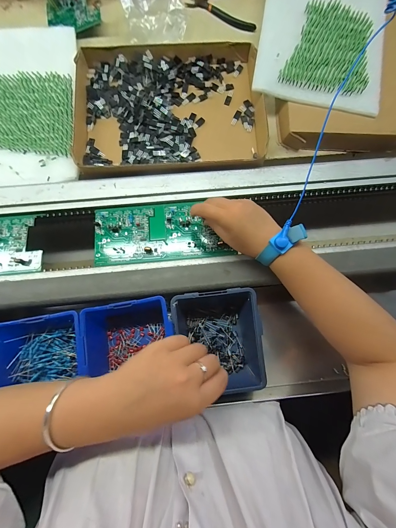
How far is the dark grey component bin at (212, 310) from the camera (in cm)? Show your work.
Opposite edges: (226, 289), (226, 394)
True size ≈ 15.3 cm
Apparent size = 394 − 289 = 105 px
Focal length ≈ 240 px
Distance from the camera = focal length × true size / apparent size = 240 × 15.3 / 105 = 35.0 cm
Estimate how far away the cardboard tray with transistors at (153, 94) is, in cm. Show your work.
Opposite edges: (74, 110), (265, 110)
True size ≈ 33.2 cm
Apparent size = 265 − 74 = 191 px
Distance from the camera = focal length × true size / apparent size = 240 × 33.2 / 191 = 41.7 cm
